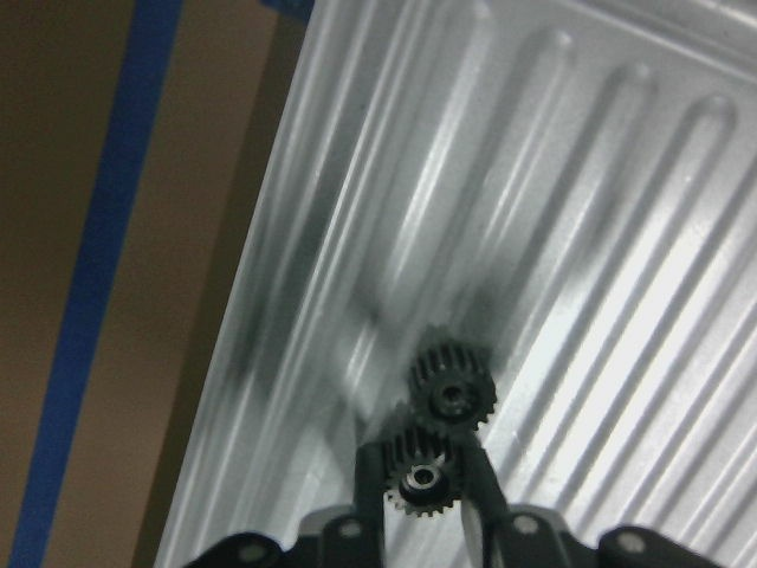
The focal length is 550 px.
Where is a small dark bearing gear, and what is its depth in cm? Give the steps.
Location: (453, 395)
Edges: (452, 341), (452, 434)
Apparent size = 434 - 341 = 93 px
Physical size ~ 2.3 cm
Depth = focal length * physical size / apparent size = 550 * 2.3 / 93 = 13.6 cm
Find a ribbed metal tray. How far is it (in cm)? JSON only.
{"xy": [524, 176], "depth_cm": 12.8}
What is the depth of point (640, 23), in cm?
11.7
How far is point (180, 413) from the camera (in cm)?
15.0
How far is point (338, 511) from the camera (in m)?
0.154
